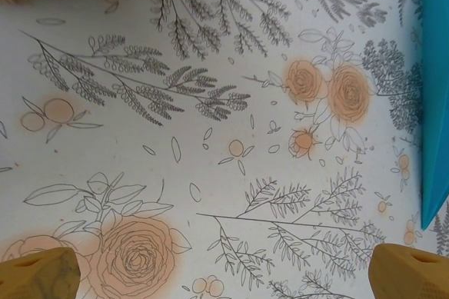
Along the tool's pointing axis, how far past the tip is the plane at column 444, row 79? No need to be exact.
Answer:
15 centimetres.
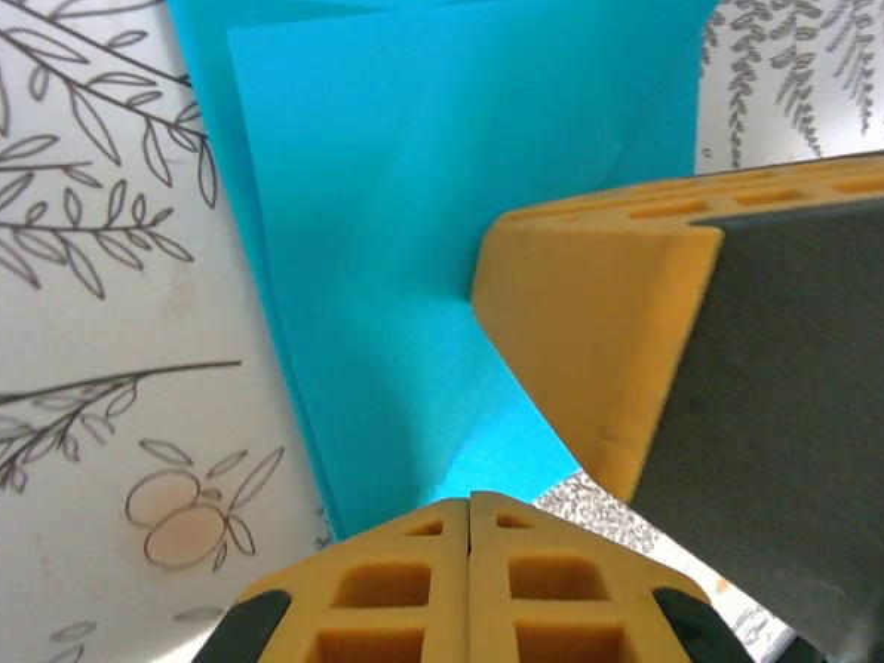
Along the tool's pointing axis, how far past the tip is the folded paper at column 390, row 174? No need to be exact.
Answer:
1 centimetre.
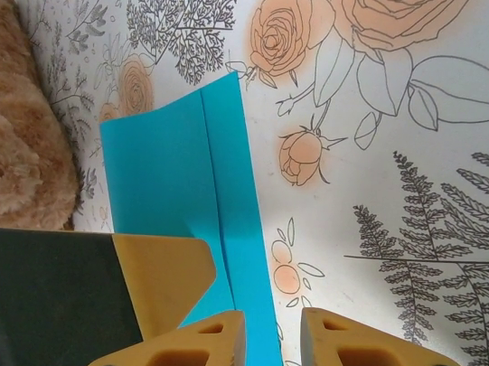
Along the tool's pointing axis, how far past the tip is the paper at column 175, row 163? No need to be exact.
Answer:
9 centimetres.
